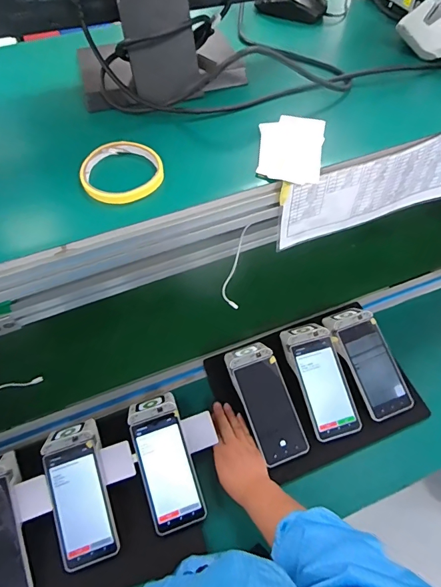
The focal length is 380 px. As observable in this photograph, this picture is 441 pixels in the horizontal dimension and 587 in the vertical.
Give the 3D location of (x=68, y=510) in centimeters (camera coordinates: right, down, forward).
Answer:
(-23.5, 33.7, 58.9)

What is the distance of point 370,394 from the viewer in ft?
2.231

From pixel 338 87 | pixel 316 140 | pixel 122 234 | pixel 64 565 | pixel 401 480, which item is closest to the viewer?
pixel 122 234

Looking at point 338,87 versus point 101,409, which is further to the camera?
point 101,409

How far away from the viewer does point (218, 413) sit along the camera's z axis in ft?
2.216

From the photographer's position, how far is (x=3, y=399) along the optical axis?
714mm

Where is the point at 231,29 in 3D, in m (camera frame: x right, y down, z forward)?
(0.016, -0.388, 0.557)

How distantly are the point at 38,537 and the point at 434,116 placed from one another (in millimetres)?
812

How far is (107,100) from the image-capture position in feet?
1.555

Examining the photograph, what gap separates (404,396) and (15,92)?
0.788 meters

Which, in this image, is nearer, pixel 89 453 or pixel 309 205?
pixel 309 205

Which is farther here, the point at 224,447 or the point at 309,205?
the point at 224,447

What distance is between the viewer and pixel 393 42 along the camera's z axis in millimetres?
581

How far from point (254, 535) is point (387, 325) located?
19.63 inches

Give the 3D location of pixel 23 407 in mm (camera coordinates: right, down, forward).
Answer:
(-379, 220, 730)

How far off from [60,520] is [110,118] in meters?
0.592

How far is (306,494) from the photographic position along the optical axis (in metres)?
0.641

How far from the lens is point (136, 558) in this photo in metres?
0.580

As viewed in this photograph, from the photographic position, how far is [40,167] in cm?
50.1

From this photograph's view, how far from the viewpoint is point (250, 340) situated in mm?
766

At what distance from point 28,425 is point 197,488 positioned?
33.3 centimetres

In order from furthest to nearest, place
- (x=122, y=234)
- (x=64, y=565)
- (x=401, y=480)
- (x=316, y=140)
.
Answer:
(x=401, y=480) → (x=64, y=565) → (x=316, y=140) → (x=122, y=234)

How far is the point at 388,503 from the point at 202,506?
1610 millimetres
